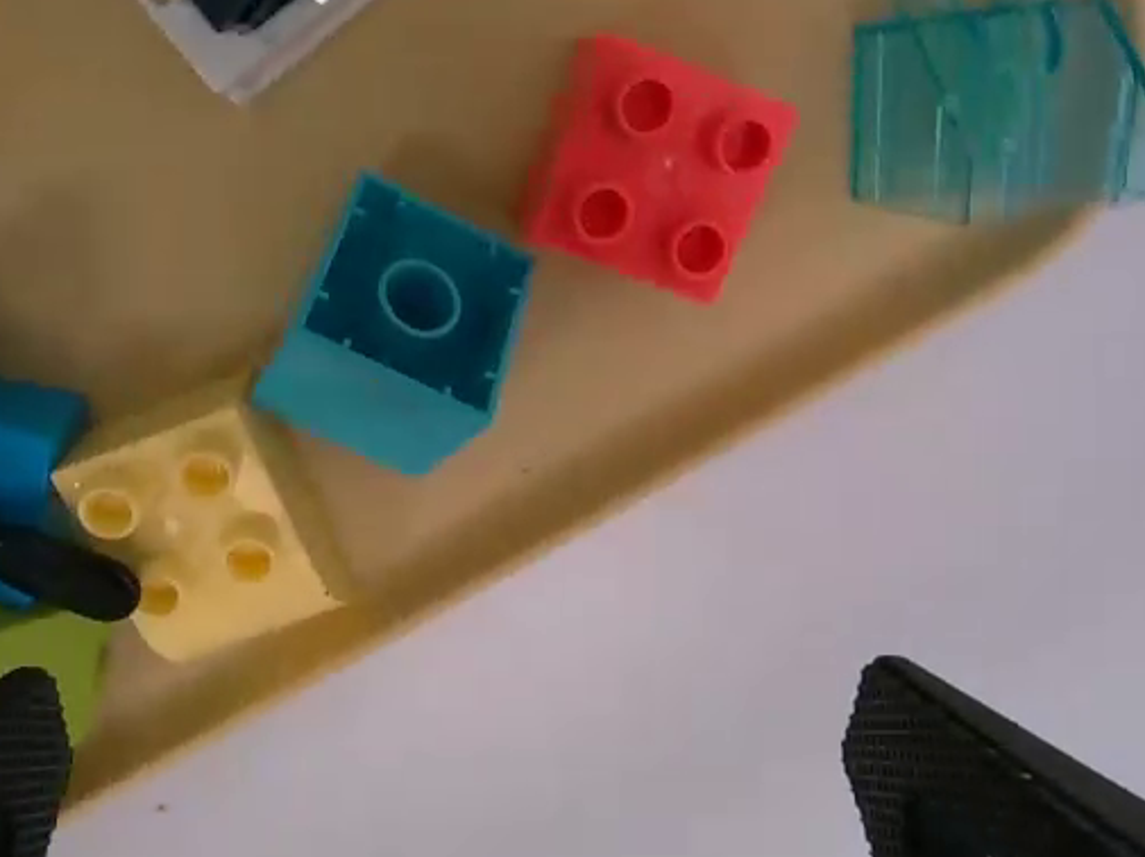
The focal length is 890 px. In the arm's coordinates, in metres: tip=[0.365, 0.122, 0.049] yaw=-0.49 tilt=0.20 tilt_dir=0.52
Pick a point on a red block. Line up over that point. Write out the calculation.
Red block: at (658, 168)
Spot straight below the gripper: (418, 467)
Gap right in the picture ≈ 0.036 m
Gap up in the picture ≈ 0.053 m
Picture right, in the arm's axes = (cos(yaw), sin(yaw)) = (cos(-0.49), sin(-0.49)) = (0.882, -0.471)
Picture up, in the arm's axes = (-sin(yaw), cos(yaw)) = (0.471, 0.882)
Move = gap right × picture right + gap up × picture up = 0.036 × (0.882, -0.471) + 0.053 × (0.471, 0.882) = (0.057, 0.030) m
New position = tip + move = (0.365, 0.122) + (0.057, 0.030) = (0.422, 0.152) m
Length of the move = √(0.057² + 0.030²) = 0.064 m
Lined up to begin with (within 0.02 m)? 0.064 ≥ 0.02, so no
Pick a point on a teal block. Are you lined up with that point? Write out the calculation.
Teal block: at (397, 350)
Spot straight below the gripper: (418, 467)
Gap right in the picture ≈ -0.004 m
Gap up in the picture ≈ 0.027 m
Picture right, in the arm's axes = (cos(yaw), sin(yaw)) = (cos(-0.49), sin(-0.49)) = (0.882, -0.471)
Picture up, in the arm's axes = (-sin(yaw), cos(yaw)) = (0.471, 0.882)
Move = gap right × picture right + gap up × picture up = -0.004 × (0.882, -0.471) + 0.027 × (0.471, 0.882) = (0.009, 0.026) m
New position = tip + move = (0.365, 0.122) + (0.009, 0.026) = (0.374, 0.148) m
Length of the move = √(0.009² + 0.026²) = 0.028 m
Lined up (within 0.02 m)? 0.028 ≥ 0.02, so no
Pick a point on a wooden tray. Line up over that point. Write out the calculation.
Wooden tray: at (620, 481)
Spot straight below the gripper: (418, 467)
Gap right in the picture ≈ 0.037 m
Gap up in the picture ≈ -0.004 m
Picture right, in the arm's axes = (cos(yaw), sin(yaw)) = (cos(-0.49), sin(-0.49)) = (0.882, -0.471)
Picture up, in the arm's axes = (-sin(yaw), cos(yaw)) = (0.471, 0.882)
Move = gap right × picture right + gap up × picture up = 0.037 × (0.882, -0.471) + (-0.004) × (0.471, 0.882) = (0.031, -0.021) m
New position = tip + move = (0.365, 0.122) + (0.031, -0.021) = (0.396, 0.101) m
Length of the move = √(0.031² + (-0.021)²) = 0.037 m
Lined up to begin with (within 0.02 m)? 0.037 ≥ 0.02, so no
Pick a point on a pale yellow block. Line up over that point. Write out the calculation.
Pale yellow block: at (205, 527)
Spot straight below the gripper: (418, 467)
Gap right in the picture ≈ -0.036 m
Gap up in the picture ≈ -0.002 m
Picture right, in the arm's axes = (cos(yaw), sin(yaw)) = (cos(-0.49), sin(-0.49)) = (0.882, -0.471)
Picture up, in the arm's axes = (-sin(yaw), cos(yaw)) = (0.471, 0.882)
Move = gap right × picture right + gap up × picture up = -0.036 × (0.882, -0.471) + (-0.002) × (0.471, 0.882) = (-0.033, 0.015) m
New position = tip + move = (0.365, 0.122) + (-0.033, 0.015) = (0.332, 0.137) m
Length of the move = √((-0.033)² + 0.015²) = 0.036 m
Lined up to begin with (within 0.02 m)? 0.036 ≥ 0.02, so no
